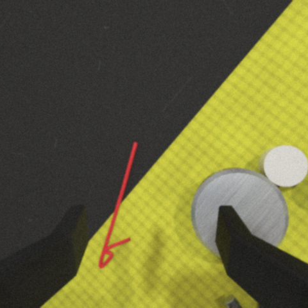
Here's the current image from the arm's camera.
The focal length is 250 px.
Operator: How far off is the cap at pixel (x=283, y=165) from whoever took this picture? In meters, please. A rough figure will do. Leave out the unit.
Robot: 0.22
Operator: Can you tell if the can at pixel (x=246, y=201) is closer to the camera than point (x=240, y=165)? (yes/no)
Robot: yes
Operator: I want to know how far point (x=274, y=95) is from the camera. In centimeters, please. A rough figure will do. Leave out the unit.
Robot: 25
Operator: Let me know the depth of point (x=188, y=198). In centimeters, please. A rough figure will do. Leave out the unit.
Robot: 27
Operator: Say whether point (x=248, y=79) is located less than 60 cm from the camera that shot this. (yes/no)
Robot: yes
